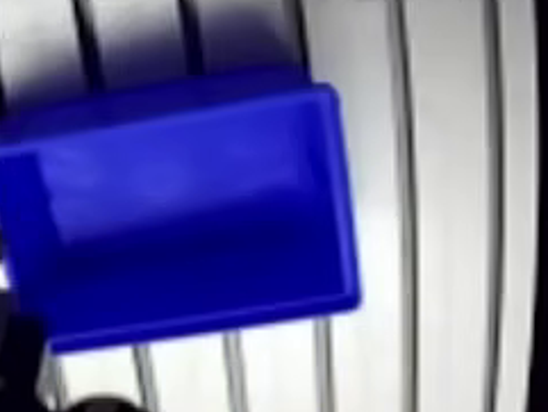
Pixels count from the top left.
Q1. Please report the distance between the lens and point column 117, row 124.
(1) 1.396 m
(2) 0.703 m
(3) 0.354 m
A1. 3

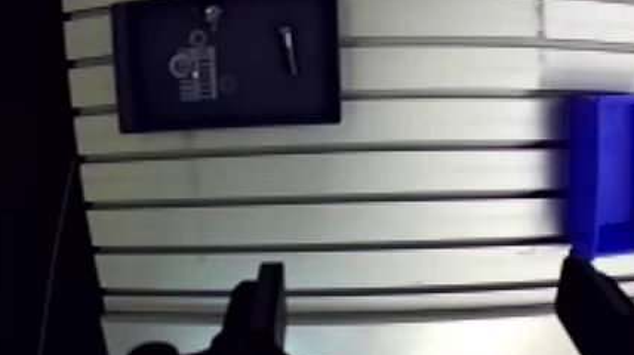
Q2. Please report the distance between the lens and point column 328, row 80.
(1) 0.246 m
(2) 0.116 m
(3) 0.055 m
(4) 0.518 m
A2. 4

